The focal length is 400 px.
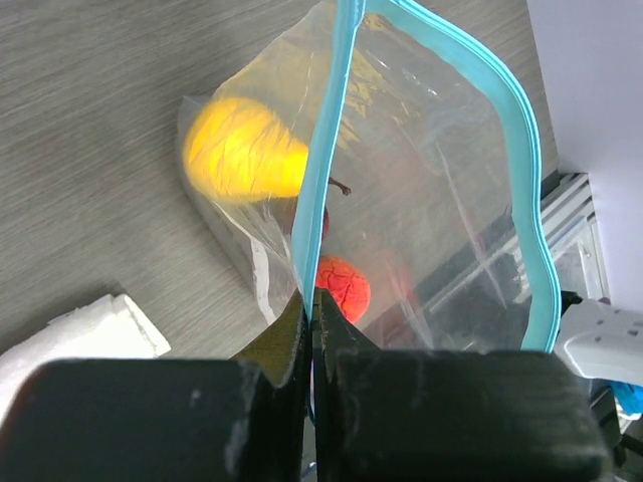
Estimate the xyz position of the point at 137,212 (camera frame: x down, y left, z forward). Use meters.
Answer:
(-0.025, 0.149, 0.317)

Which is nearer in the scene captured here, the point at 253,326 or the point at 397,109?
the point at 253,326

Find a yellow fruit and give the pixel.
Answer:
(241,151)

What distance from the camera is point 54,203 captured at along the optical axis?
11.37 inches

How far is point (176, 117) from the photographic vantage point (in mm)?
320

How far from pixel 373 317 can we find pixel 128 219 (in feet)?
0.91

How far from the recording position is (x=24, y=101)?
27.2 centimetres

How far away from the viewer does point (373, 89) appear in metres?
0.41

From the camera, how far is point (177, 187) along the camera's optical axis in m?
0.33

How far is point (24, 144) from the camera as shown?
0.902ft

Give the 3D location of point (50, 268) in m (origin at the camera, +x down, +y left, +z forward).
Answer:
(0.019, 0.204, 0.293)

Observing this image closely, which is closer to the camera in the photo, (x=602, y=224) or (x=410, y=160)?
(x=410, y=160)

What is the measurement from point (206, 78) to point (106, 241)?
0.15 m

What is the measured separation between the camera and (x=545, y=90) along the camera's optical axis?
56.6 cm

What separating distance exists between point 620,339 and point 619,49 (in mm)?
381

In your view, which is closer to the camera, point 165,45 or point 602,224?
point 165,45

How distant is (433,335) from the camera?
0.49 metres

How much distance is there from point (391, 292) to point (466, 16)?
13.15 inches
